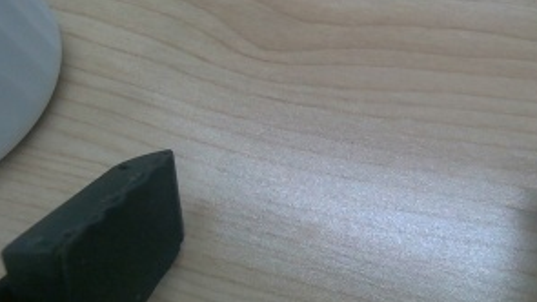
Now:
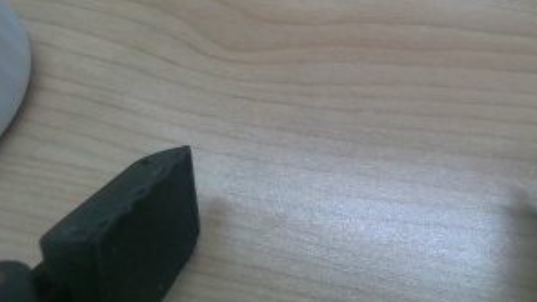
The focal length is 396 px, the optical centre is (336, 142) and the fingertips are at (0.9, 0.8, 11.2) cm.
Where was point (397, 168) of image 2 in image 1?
[436, 181]
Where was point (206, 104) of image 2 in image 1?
[239, 105]
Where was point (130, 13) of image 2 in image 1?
[161, 7]
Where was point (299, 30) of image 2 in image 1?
[335, 30]
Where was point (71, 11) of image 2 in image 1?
[102, 3]
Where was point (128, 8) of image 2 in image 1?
[159, 1]
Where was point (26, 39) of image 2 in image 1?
[57, 30]
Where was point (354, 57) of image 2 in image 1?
[391, 61]
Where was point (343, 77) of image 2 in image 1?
[380, 82]
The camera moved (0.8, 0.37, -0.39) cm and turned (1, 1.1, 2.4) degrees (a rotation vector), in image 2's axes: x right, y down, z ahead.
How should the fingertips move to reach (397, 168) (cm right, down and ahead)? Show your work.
In image 1: (436, 181)
Lens distortion: small
Without the rotation = (436, 181) rotated by (-1, -1.1, -2.4) degrees = (430, 184)
Disparity in x = 430 − 397 = 33 px
Pixels from centre = 430 − 336 = 94 px
Depth = (focal length × move right − pixels from centre × move ahead) / disparity = (396 × 0.8 − 94 × (-0.39)) / 33 = (316.8 − (-36.66)) / 33 = 353.46 / 33 = 10.7 cm
Right of the camera = (x − centre x) × depth / focal length = (397 − 336) × 10.7 / 396 = 1.6 cm
Down from the camera = (y − centre y) × depth / focal length = (168 − 142) × 10.7 / 396 = 0.7 cm
From the fingertips = (right, down, depth) − fingertips = (1.6, 0.7, 10.7) − (0.9, 0.8, 11.2) = (0.7, -0.1, -0.5) cm
Would the fingertips close on that exact spot? yes
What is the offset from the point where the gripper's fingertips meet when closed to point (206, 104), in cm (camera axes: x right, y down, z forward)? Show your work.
In image 1: (239, 105)
Lens distortion: small
Without the rotation = (239, 105) rotated by (-1, -1.1, -2.4) degrees = (230, 116)
Disparity in x = 230 − 206 = 24 px
Pixels from centre = 230 − 336 = -106 px
Depth = (focal length × move right − pixels from centre × move ahead) / disparity = (396 × 0.8 − (-106) × (-0.39)) / 24 = (316.8 − 41.34) / 24 = 275.46 / 24 = 11.5 cm
Right of the camera = (x − centre x) × depth / focal length = (206 − 336) × 11.5 / 396 = -3.8 cm
Down from the camera = (y − centre y) × depth / focal length = (104 − 142) × 11.5 / 396 = -1.1 cm
From the fingertips = (right, down, depth) − fingertips = (-3.8, -1.1, 11.5) − (0.9, 0.8, 11.2) = (-4.7, -1.9, 0.3) cm
Would the fingertips close on that exact spot? maybe
